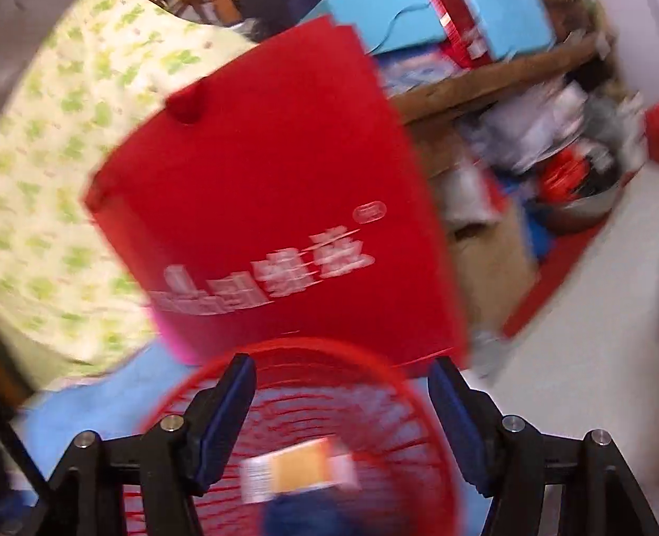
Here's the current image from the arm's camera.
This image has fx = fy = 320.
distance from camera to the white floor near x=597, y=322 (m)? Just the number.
0.625
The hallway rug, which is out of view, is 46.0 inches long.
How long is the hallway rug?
46.0 inches
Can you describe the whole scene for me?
A two-fingered black gripper is held over a cluttered household area, with a red basket and a large red bag with pale lettering in front of it. Pale yellow fabric with a green pattern is on the left, and a wooden shelf with assorted items stands at the upper right. A pale floor stretches along the right side.
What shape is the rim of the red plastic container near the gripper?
Its rim is round.
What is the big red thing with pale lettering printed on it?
A red bag
